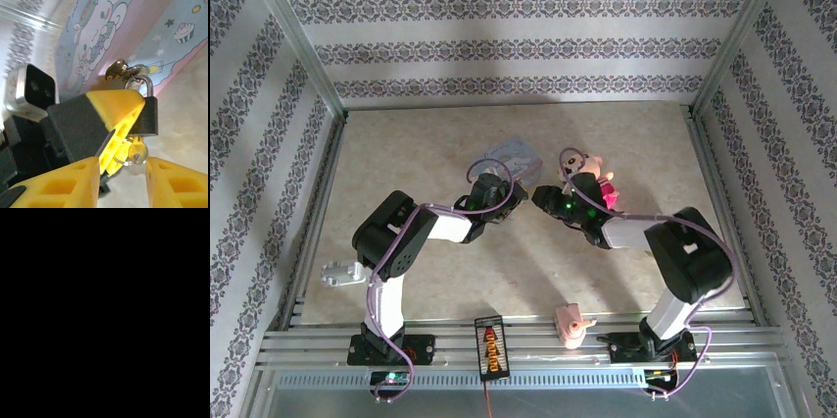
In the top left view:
The displacement from the fingertips to the silvery shackle located at 149,88 in the end-effector frame is 0.8 in to the right, 0.6 in up and 2.5 in forward.
To center on the padlock located at 147,117, the arm must translate right.
For alignment with the brass-coloured key located at 137,152, the direction of travel is right.
In the pointing direction, the distance still to close between the jaws and the brass-coloured key located at 137,152 is 1.3 in.
